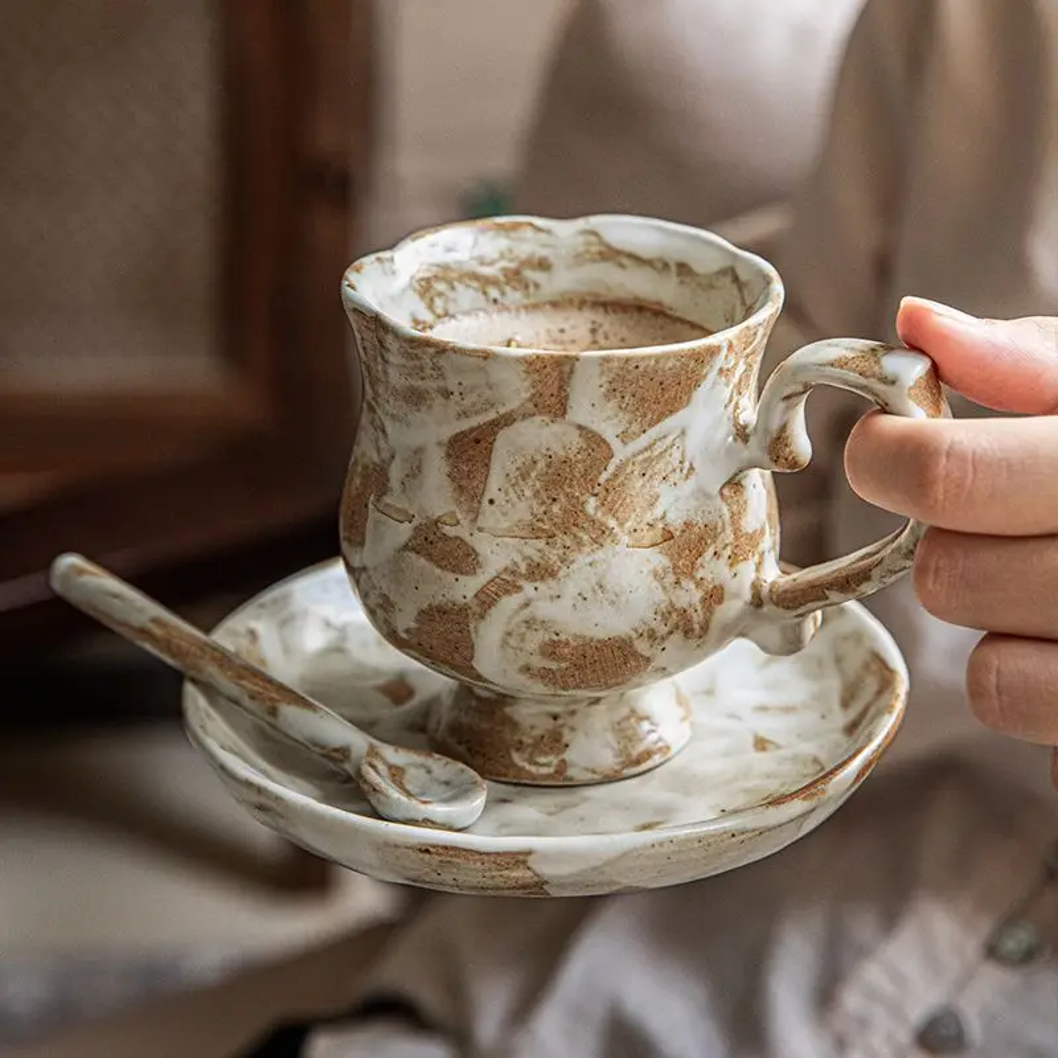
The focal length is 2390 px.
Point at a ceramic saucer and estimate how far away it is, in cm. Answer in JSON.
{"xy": [575, 831], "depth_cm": 47.4}
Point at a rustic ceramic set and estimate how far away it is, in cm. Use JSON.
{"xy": [575, 575], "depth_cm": 45.6}
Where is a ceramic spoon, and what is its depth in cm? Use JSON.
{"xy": [278, 705], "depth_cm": 48.5}
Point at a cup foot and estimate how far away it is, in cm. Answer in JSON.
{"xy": [562, 733], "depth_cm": 49.5}
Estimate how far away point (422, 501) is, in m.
0.461
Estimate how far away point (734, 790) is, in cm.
48.5
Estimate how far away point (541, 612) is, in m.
0.458
